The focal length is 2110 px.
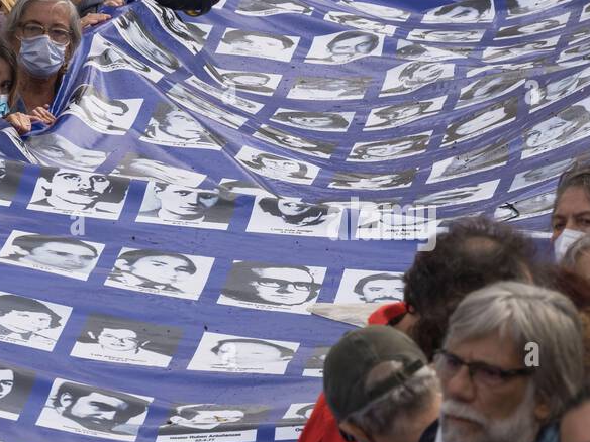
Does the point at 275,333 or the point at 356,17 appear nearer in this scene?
the point at 275,333

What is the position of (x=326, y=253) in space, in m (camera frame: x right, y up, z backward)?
(0.13, -0.14, -8.90)

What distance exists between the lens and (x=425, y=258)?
18.8 feet

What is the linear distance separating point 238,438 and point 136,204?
1854mm

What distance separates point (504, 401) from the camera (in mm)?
4757

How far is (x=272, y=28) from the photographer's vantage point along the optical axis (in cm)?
1192

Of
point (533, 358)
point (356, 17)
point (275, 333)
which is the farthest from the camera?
point (356, 17)

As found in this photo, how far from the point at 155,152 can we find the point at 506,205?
5.64 feet

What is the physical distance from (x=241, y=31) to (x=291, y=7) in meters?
0.52

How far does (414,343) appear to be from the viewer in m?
5.21

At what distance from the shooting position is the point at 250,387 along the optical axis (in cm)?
797

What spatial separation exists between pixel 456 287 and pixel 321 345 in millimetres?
2675

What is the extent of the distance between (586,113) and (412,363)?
17.2 feet

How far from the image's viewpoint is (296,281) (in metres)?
8.74

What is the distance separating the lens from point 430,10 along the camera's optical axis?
12652 millimetres

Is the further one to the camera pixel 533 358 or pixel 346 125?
pixel 346 125

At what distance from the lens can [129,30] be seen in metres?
10.9

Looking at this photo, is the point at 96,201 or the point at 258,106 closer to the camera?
the point at 96,201

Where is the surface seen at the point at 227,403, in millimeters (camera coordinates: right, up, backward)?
(-251, -682, -7886)

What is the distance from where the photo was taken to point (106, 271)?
868cm

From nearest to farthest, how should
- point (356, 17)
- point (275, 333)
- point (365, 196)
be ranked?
point (275, 333)
point (365, 196)
point (356, 17)

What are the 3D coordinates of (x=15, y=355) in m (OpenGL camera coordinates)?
(-1.06, -0.51, -8.02)

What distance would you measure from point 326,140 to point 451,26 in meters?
2.00
